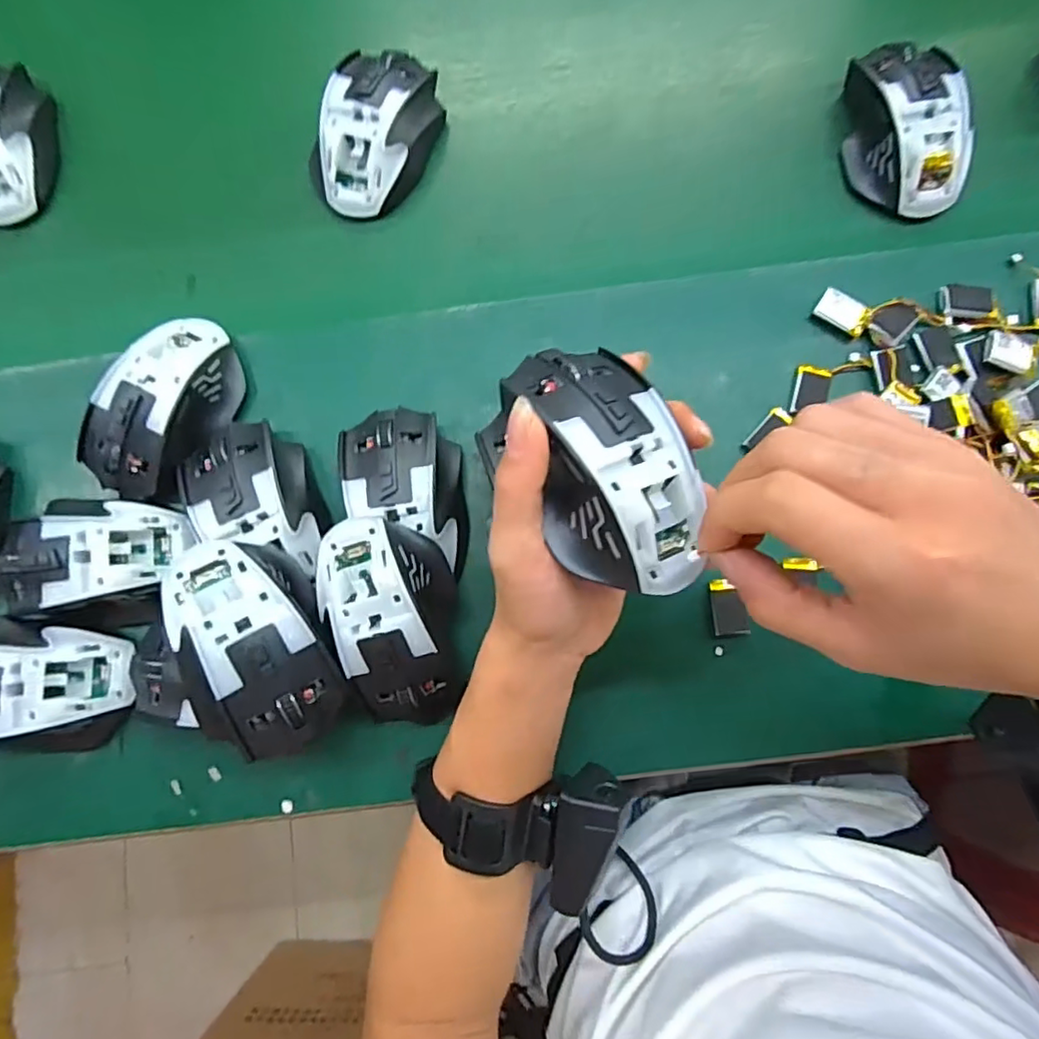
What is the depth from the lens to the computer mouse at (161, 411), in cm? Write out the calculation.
Opposite edges: (220, 325), (104, 489)
Real size parallel to the image plane ≈ 12.2 cm
Apparent size = √((220 − 104)² + (489 − 325)²) = 201 px
Focal length ≈ 610 px
Depth = focal length × real size ÷ apparent size = 610 × 12.2 ÷ 201 = 37.0 cm
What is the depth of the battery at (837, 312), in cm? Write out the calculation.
Opposite edges: (819, 299), (865, 325)
Real size parallel to the image plane ≈ 3.3 cm
Apparent size = √((865 − 819)² + (325 − 299)²) = 53 px
Depth = focal length × real size ÷ apparent size = 610 × 3.3 ÷ 53 = 38.0 cm
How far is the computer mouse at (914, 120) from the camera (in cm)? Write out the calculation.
Opposite edges: (906, 41), (906, 219)
Real size parallel to the image plane ≈ 11.4 cm
Apparent size = 219 − 41 = 178 px
Depth = focal length × real size ÷ apparent size = 610 × 11.4 ÷ 178 = 39.1 cm
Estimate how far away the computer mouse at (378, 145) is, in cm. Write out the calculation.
Opposite edges: (378, 53), (378, 219)
Real size parallel to the image plane ≈ 11.0 cm
Apparent size = 219 − 53 = 166 px
Depth = focal length × real size ÷ apparent size = 610 × 11.0 ÷ 166 = 40.4 cm
